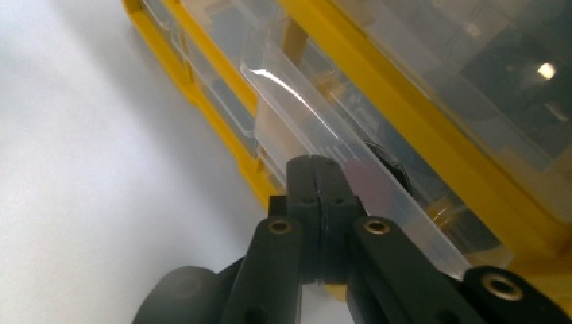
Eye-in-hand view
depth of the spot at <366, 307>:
2.7 in
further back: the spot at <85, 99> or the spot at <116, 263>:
The spot at <85, 99>
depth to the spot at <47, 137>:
11.2 in
